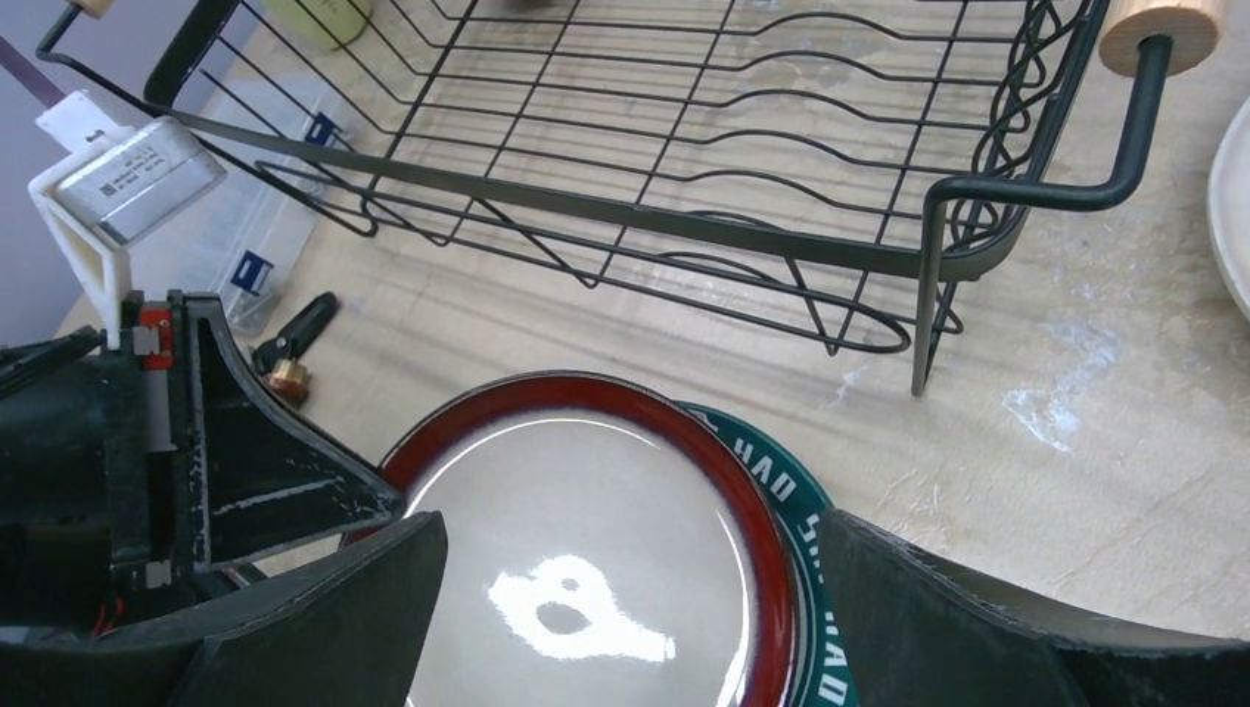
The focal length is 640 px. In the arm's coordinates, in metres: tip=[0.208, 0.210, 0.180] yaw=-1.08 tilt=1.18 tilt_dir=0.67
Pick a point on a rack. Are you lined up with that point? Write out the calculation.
Rack: at (761, 161)
Where the gripper would land if lowered vertically: (752, 571)
Offset right in the image ≈ 0.018 m
Offset up in the image ≈ 0.224 m
Image right, in the arm's axes = (cos(yaw), sin(yaw)) = (cos(-1.08), sin(-1.08)) = (0.471, -0.882)
Image up, in the arm's axes = (-sin(yaw), cos(yaw)) = (0.882, 0.471)
Move = offset right * image right + offset up * image up = 0.018 * (0.471, -0.882) + 0.224 * (0.882, 0.471) = (0.206, 0.090) m
Goal = tip + move = (0.208, 0.210) + (0.206, 0.090) = (0.414, 0.300) m
Distance to move = sqrt(0.206^2 + 0.090^2) = 0.225 m
Lined up (within 0.02 m)? 0.225 >= 0.02, so no
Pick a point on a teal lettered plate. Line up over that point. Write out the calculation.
Teal lettered plate: at (765, 455)
Where the gripper would land if lowered vertically: (752, 571)
Offset right in the image ≈ 0.007 m
Offset up in the image ≈ 0.049 m
Image right, in the arm's axes = (cos(yaw), sin(yaw)) = (cos(-1.08), sin(-1.08)) = (0.471, -0.882)
Image up, in the arm's axes = (-sin(yaw), cos(yaw)) = (0.882, 0.471)
Move = offset right * image right + offset up * image up = 0.007 * (0.471, -0.882) + 0.049 * (0.882, 0.471) = (0.047, 0.017) m
Goal = tip + move = (0.208, 0.210) + (0.047, 0.017) = (0.255, 0.227) m
Distance to move = sqrt(0.047^2 + 0.017^2) = 0.050 m
Lined up to begin with (within 0.02 m)? 0.050 >= 0.02, so no
